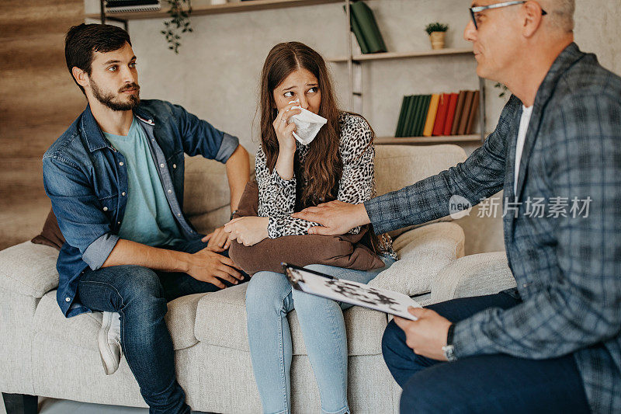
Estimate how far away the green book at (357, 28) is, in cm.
314.5
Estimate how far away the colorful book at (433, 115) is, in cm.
314.3
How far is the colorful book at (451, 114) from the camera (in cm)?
310.0
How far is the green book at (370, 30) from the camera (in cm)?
310.9
